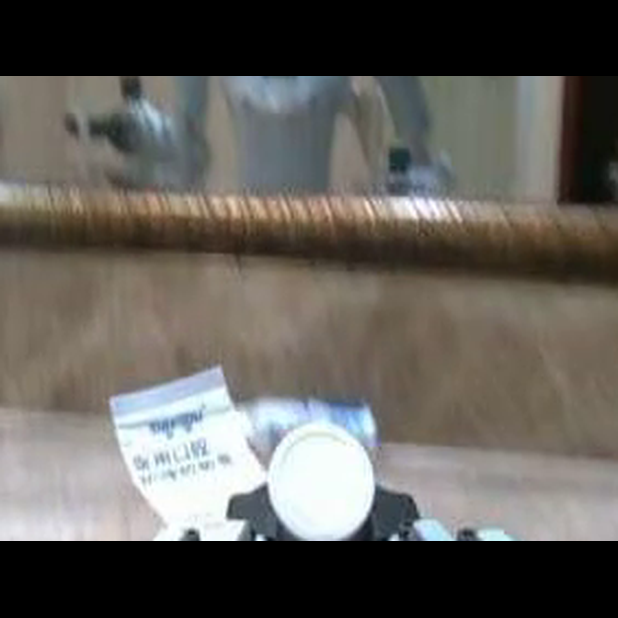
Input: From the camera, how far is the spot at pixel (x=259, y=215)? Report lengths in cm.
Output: Its depth is about 65.4 centimeters.
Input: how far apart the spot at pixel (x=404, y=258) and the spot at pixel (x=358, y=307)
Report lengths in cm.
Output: approx 5.5 centimeters
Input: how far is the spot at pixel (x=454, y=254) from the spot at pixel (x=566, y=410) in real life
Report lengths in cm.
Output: approx 14.8 centimeters
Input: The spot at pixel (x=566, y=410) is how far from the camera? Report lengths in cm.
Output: The depth is 66.0 centimeters.
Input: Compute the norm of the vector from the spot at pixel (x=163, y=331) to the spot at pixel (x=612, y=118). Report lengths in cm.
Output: Straight line: 114.7 centimeters.
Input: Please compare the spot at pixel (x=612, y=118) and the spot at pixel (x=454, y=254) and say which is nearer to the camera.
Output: The spot at pixel (x=454, y=254) is closer.
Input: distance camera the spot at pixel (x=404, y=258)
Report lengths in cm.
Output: About 66.2 centimeters from the camera.
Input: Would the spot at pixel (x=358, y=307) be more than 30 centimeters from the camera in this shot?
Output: yep
